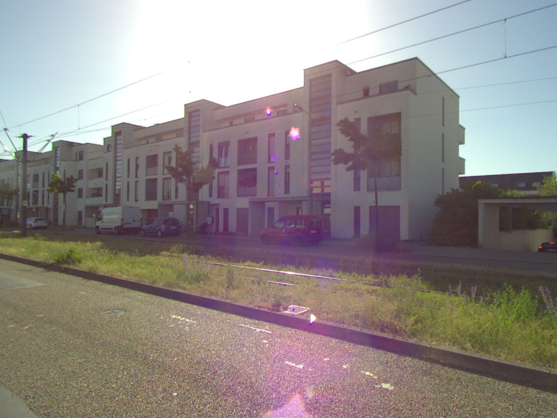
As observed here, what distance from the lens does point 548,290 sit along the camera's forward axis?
8.10 m

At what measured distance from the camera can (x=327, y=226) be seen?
3191cm

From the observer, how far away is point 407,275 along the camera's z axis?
32.9ft

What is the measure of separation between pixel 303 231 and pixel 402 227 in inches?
315

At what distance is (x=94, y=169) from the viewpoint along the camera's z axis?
57.5m

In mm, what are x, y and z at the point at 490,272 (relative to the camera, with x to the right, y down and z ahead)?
(6033, 1749, 11063)

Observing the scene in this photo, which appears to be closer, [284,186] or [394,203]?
[394,203]

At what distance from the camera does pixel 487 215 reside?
20.6 m

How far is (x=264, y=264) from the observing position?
496 inches

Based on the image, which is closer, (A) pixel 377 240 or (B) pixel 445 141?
(A) pixel 377 240

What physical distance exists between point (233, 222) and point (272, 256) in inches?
835

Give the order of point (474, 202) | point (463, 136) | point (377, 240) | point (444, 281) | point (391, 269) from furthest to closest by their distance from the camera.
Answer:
point (463, 136) > point (474, 202) > point (377, 240) > point (391, 269) > point (444, 281)

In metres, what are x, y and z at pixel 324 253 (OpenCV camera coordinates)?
(2.08, 1.94, 17.46)

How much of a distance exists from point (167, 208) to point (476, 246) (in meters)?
28.2

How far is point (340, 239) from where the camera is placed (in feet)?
93.2

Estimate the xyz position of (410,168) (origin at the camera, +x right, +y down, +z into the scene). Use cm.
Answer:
(876, -260, 2572)

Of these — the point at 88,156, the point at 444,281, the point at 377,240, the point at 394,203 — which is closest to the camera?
the point at 444,281

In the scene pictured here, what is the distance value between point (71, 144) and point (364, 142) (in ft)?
188

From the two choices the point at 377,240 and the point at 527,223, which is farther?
the point at 527,223

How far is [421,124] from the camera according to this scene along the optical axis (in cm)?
2742

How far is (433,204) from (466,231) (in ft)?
27.1

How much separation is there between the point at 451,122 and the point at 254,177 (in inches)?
703

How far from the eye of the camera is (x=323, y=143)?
30.4 m
